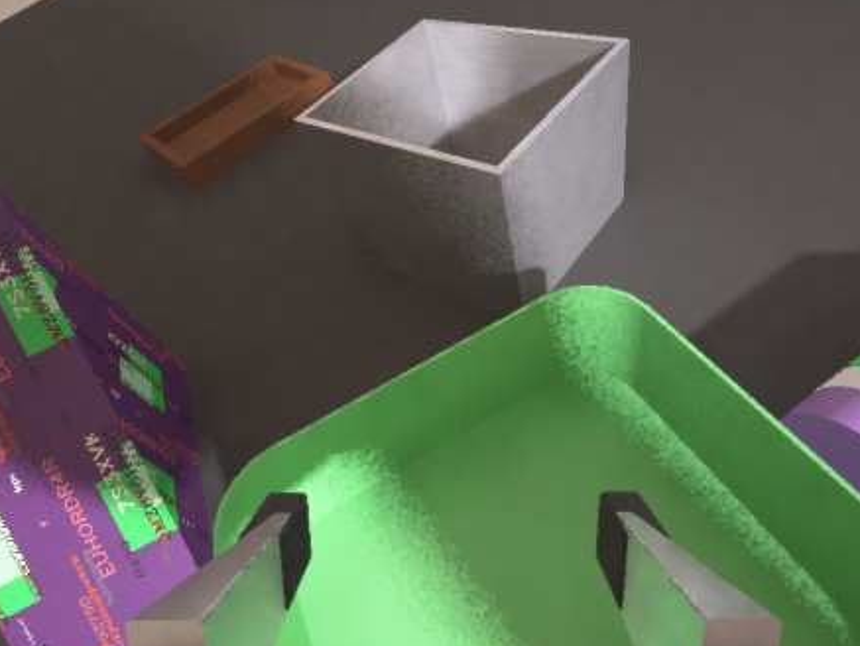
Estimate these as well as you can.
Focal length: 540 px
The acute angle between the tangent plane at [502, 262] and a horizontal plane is 90°.
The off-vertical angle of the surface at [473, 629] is 90°.
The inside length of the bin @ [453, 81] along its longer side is 11.1 cm.
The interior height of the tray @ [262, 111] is 1.2 cm.
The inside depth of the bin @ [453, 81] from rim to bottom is 8.1 cm.
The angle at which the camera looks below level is 47°.
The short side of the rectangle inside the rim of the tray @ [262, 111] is 6.9 cm.
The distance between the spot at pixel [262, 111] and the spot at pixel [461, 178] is 28.0 cm.
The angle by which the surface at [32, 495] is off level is 39°.
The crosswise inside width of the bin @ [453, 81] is 9.1 cm.
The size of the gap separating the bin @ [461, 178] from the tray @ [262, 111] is 15.5 cm.
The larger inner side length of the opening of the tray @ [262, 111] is 12.3 cm.
